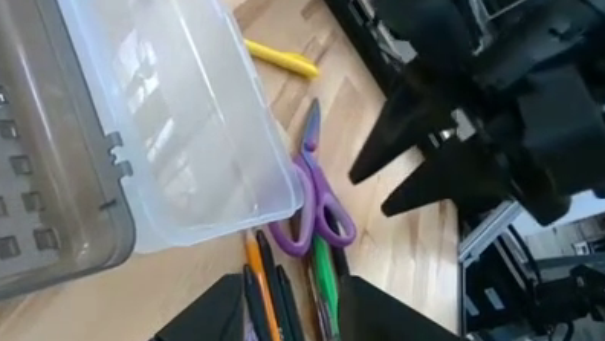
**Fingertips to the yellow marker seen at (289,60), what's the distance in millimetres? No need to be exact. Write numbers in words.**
three hundred sixty-three millimetres

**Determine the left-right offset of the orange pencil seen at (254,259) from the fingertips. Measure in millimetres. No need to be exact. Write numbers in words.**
left six millimetres

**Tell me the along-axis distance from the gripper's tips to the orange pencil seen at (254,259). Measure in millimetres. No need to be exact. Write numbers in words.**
one hundred eighty-five millimetres

